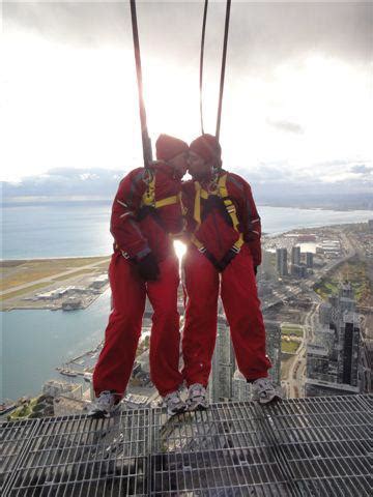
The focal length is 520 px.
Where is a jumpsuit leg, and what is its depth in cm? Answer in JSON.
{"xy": [120, 327], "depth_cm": 305.3}
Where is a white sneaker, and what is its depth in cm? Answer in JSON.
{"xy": [104, 405], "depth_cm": 296.9}
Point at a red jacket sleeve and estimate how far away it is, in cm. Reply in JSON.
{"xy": [128, 215], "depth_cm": 317.4}
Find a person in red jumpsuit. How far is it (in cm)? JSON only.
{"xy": [143, 280], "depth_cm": 324.7}
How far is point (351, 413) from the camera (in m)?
3.068
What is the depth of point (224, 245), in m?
3.282
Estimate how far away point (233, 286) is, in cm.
322.6
